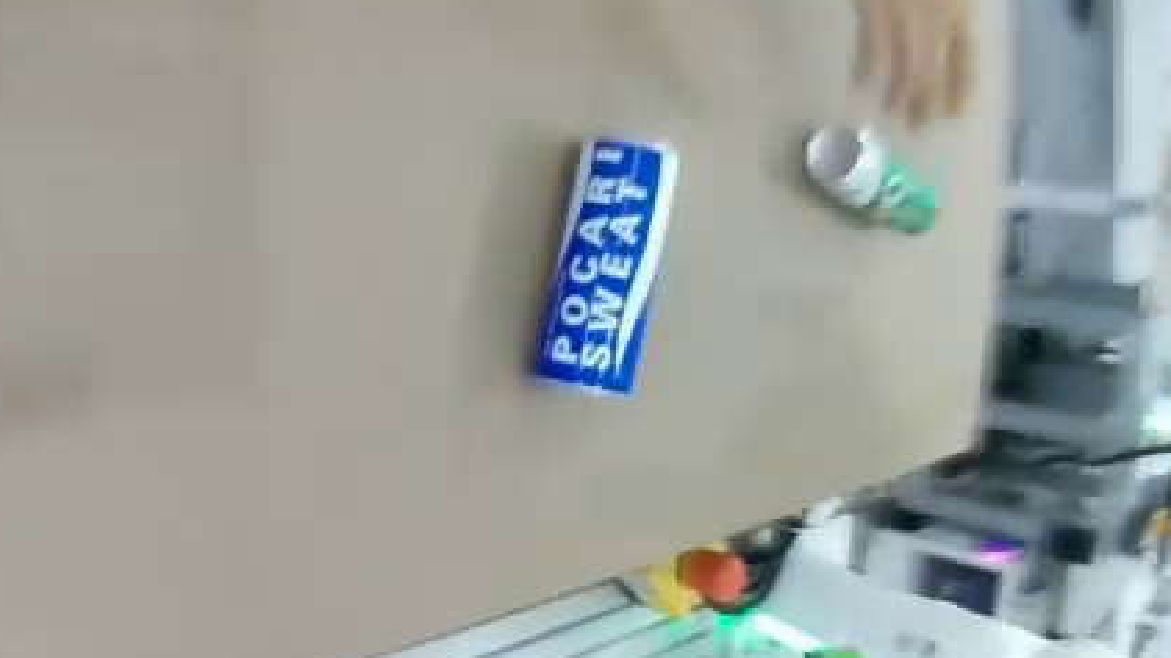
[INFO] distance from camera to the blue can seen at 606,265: 49.9 cm
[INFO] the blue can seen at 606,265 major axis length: 13.0 cm
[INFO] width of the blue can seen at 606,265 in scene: 5.0 cm
